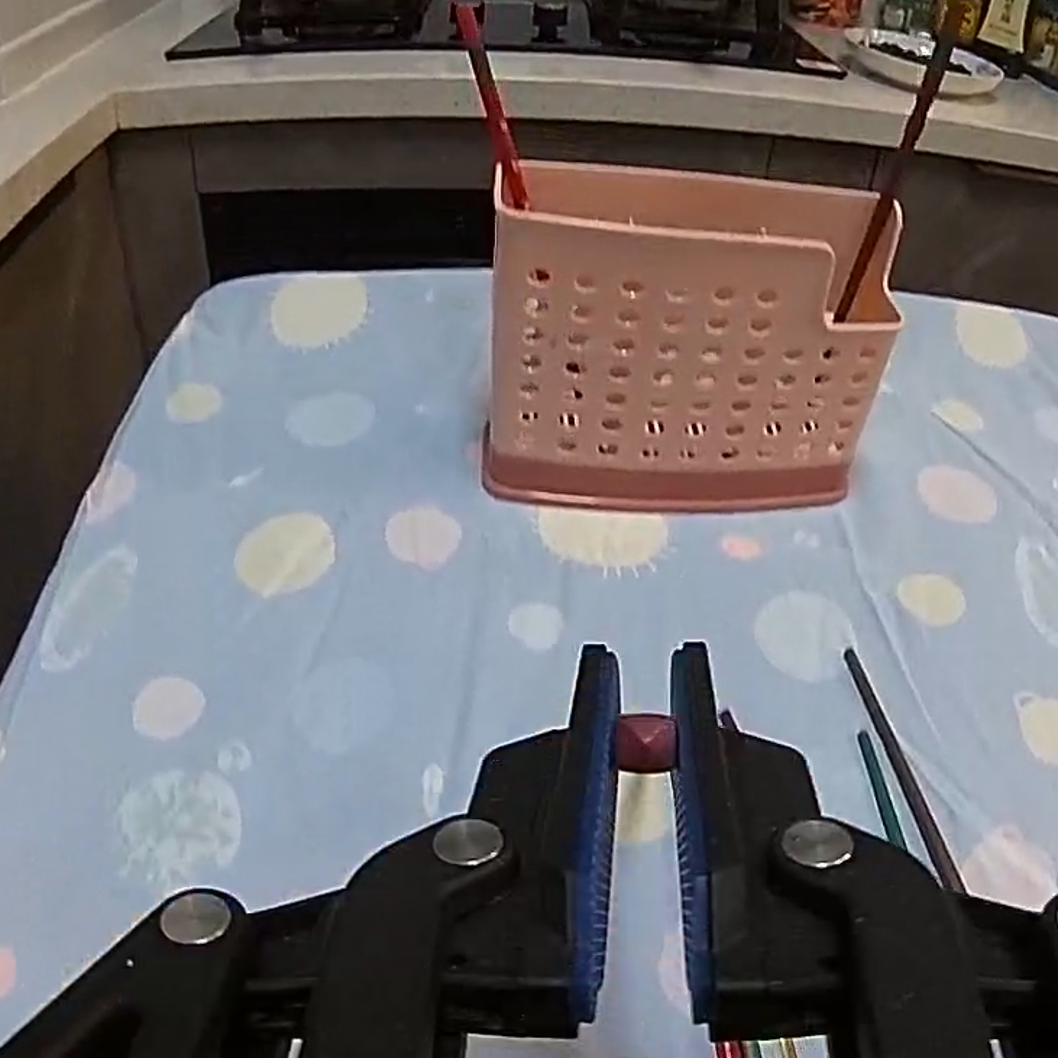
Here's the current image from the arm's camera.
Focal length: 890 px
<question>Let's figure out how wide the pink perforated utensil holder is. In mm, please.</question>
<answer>179</answer>
